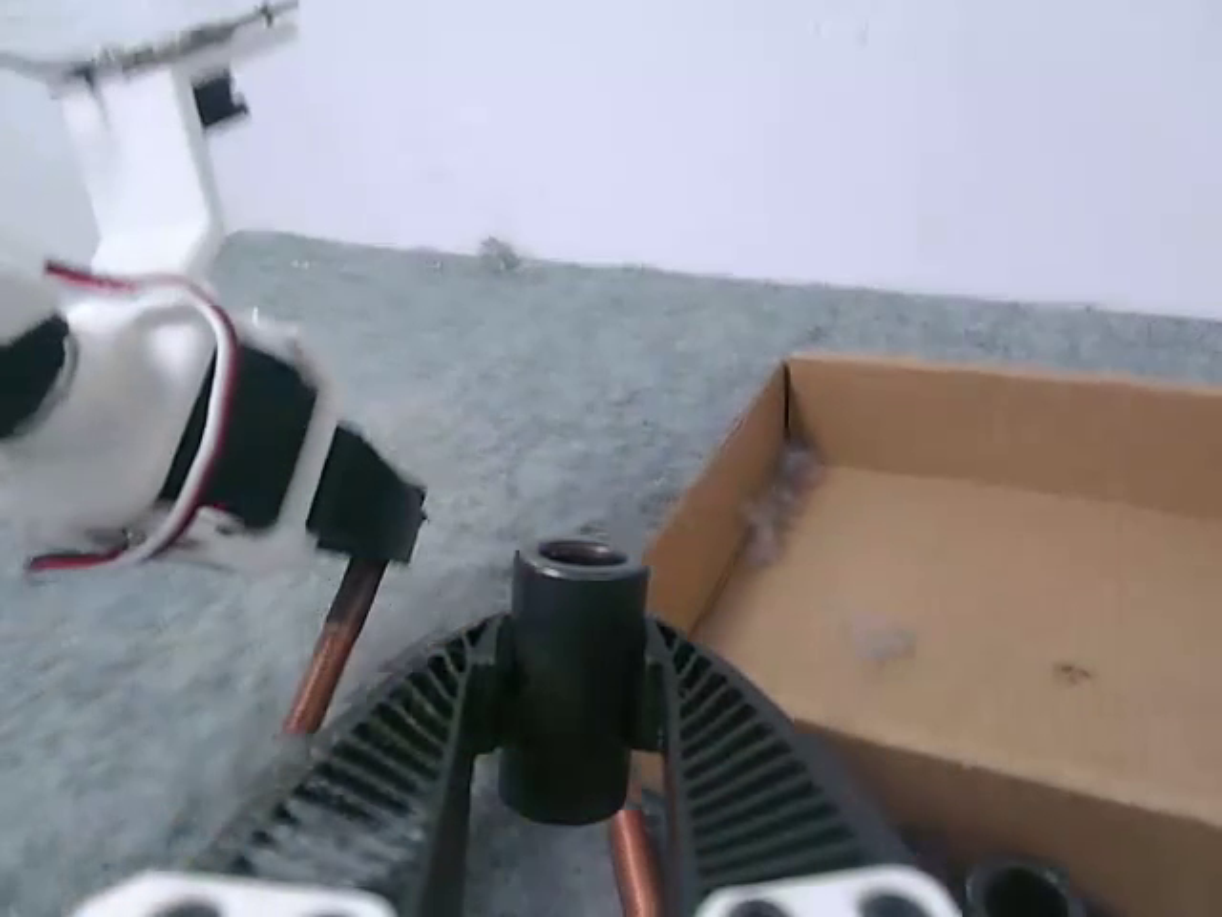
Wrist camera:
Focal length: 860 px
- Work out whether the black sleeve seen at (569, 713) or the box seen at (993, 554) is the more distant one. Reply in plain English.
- The farther one is the box.
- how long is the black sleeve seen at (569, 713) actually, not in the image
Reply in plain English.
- I'd put the black sleeve seen at (569, 713) at 3.9 centimeters.
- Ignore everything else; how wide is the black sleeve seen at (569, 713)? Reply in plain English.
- About 1.7 centimeters.
